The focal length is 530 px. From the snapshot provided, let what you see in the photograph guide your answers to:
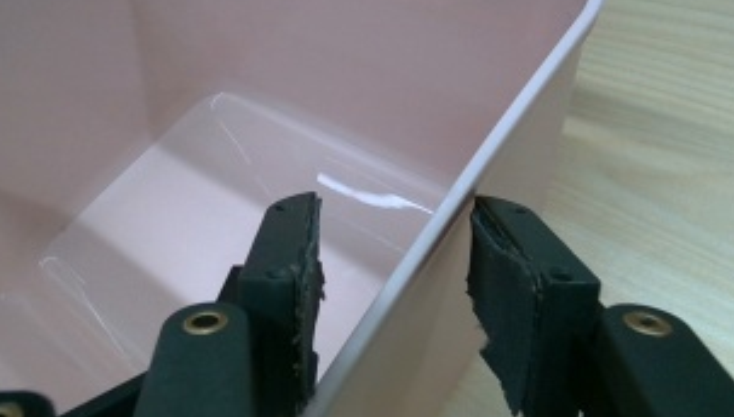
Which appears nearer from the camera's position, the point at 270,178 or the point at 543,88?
the point at 543,88

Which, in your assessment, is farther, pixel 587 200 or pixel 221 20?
pixel 221 20

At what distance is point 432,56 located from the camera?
0.655 feet

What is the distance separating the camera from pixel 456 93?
20.5cm

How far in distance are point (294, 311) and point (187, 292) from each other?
183 mm

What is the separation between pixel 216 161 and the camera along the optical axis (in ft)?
0.913

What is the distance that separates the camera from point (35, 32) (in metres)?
0.217

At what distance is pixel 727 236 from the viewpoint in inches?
8.43

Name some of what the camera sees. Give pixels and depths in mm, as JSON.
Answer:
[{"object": "box", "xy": [202, 59], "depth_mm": 282}]

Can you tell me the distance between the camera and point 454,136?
22.1cm

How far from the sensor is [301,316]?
7.1 centimetres

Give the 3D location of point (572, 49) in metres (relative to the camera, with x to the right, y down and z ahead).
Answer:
(0.039, -0.030, 0.101)

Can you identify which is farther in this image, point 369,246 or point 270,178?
point 270,178

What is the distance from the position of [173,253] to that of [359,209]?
3.62 inches

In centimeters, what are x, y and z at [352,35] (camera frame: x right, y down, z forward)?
(-0.6, -7.2, 21.8)

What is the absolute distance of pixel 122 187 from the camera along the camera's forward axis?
277mm

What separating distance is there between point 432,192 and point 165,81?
15.4 cm

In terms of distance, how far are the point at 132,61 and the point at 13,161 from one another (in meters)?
0.072
